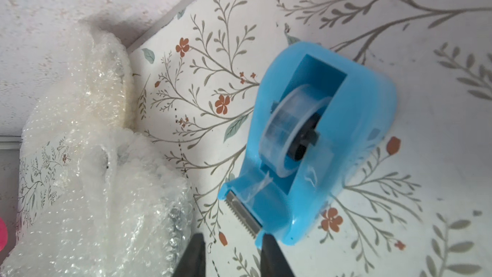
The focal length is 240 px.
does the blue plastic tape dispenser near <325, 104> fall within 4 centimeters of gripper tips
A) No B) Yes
A
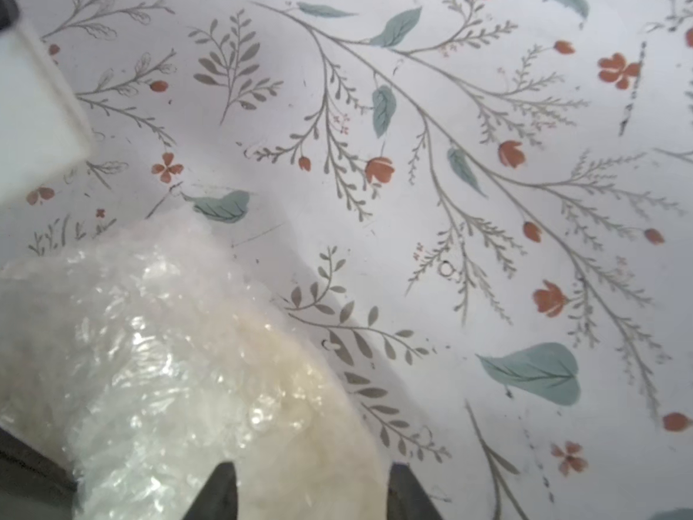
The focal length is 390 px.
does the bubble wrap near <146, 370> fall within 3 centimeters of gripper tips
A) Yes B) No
B
